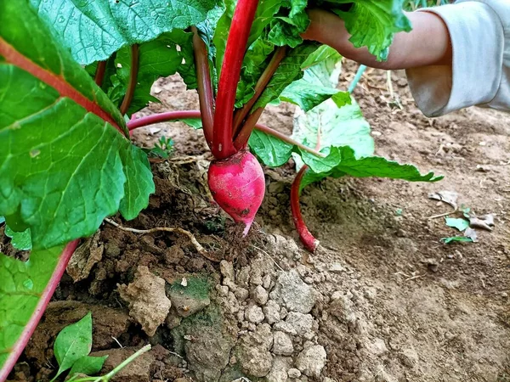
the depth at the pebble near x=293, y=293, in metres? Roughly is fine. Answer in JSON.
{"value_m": 0.65}
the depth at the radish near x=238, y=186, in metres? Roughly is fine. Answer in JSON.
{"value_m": 0.65}
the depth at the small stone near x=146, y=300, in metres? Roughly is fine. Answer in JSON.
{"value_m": 0.60}
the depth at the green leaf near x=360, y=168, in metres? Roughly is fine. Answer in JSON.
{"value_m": 0.72}
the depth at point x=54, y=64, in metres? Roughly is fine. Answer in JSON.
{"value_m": 0.51}
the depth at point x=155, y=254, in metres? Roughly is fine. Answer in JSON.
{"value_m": 0.63}
